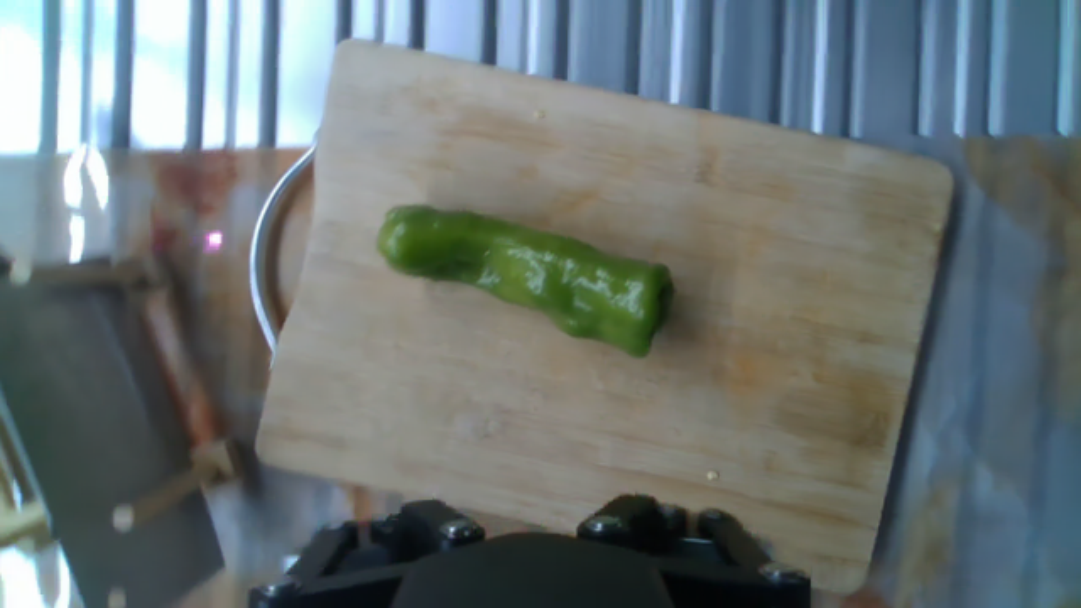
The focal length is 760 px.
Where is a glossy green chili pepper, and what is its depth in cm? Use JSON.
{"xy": [602, 294], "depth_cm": 36.1}
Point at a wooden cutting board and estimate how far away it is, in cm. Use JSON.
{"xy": [436, 399], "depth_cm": 40.8}
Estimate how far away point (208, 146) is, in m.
0.421
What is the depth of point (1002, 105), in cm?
42.5
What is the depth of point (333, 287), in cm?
40.5
